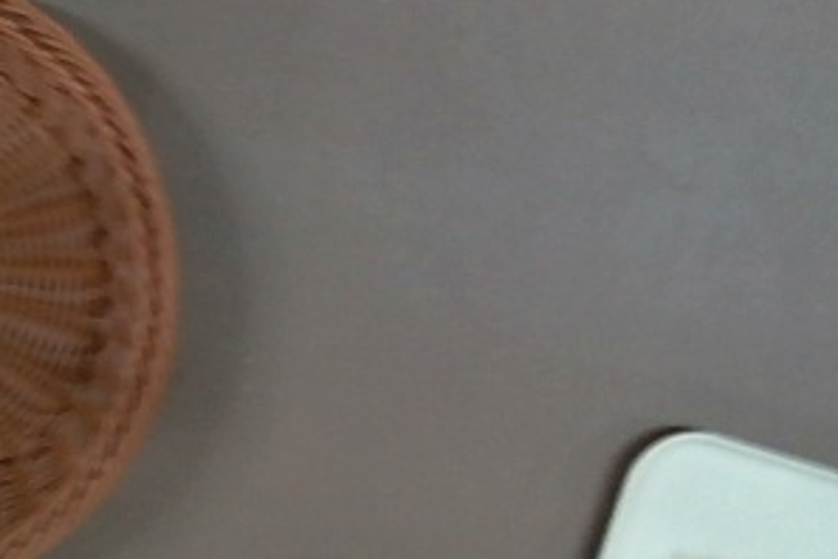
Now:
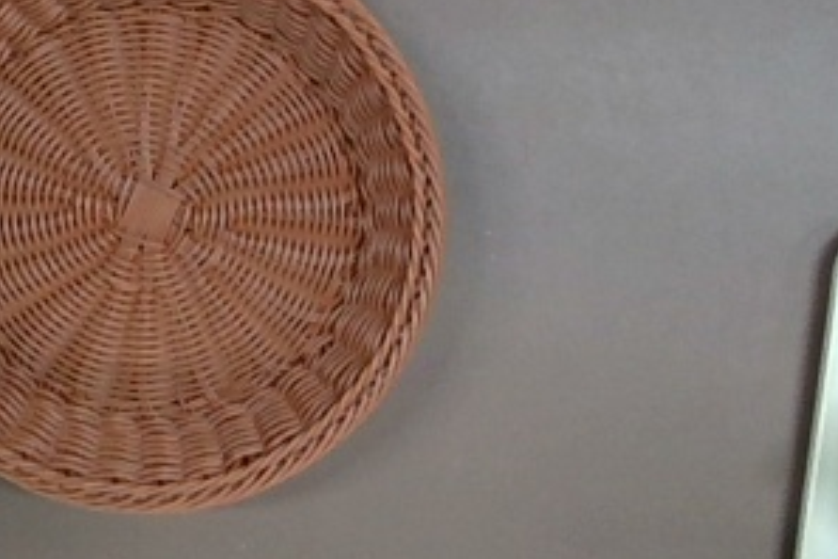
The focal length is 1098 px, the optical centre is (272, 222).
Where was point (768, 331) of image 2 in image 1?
[541, 527]
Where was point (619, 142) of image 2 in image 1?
[413, 288]
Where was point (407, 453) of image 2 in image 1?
out of view
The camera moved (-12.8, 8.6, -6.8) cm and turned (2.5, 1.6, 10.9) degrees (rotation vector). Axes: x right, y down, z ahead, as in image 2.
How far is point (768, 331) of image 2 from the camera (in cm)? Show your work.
Same point in image 1: (541, 527)
Lens distortion: small
With the camera's turn undone = (541, 527) rotated by (-2.5, -1.6, -10.9) degrees = (569, 522)
Shift in x = 569 − 768 = -199 px
Pixels from centre = 569 − 272 = 297 px
Depth = (focal length × move right − pixels from centre × move ahead) / shift = (1098 × (-12.8) − 297 × (-6.8)) / (-199) = (-14054.4 − (-2019.6)) / (-199) = -12034.8 / (-199) = 60.5 cm
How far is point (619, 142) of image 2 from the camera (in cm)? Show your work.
Same point in image 1: (413, 288)
Lens distortion: small
With the camera's turn undone = (413, 288) rotated by (-2.5, -1.6, -10.9) degrees = (397, 311)
Shift in x = 397 − 619 = -222 px
Pixels from centre = 397 − 272 = 125 px
Depth = (focal length × move right − pixels from centre × move ahead) / shift = (1098 × (-12.8) − 125 × (-6.8)) / (-222) = (-14054.4 − (-850)) / (-222) = -13204.4 / (-222) = 59.5 cm
